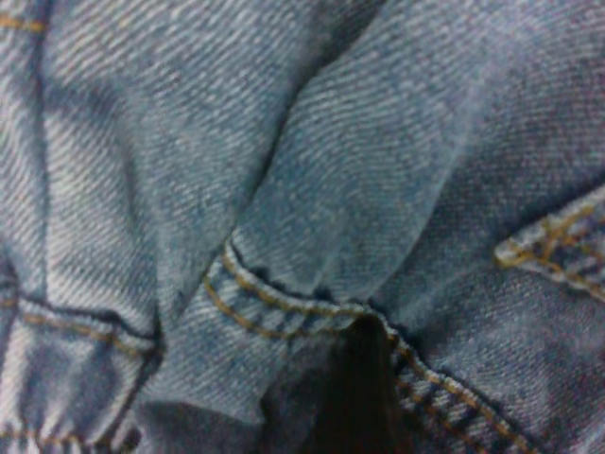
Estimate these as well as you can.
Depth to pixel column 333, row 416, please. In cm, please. roughly 8.7 cm
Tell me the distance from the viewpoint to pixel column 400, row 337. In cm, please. roughly 9.9 cm
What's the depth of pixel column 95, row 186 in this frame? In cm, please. roughly 8.8 cm
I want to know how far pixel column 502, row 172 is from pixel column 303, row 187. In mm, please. roughly 33 mm
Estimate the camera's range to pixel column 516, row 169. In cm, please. roughly 9.3 cm
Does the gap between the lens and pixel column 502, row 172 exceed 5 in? no
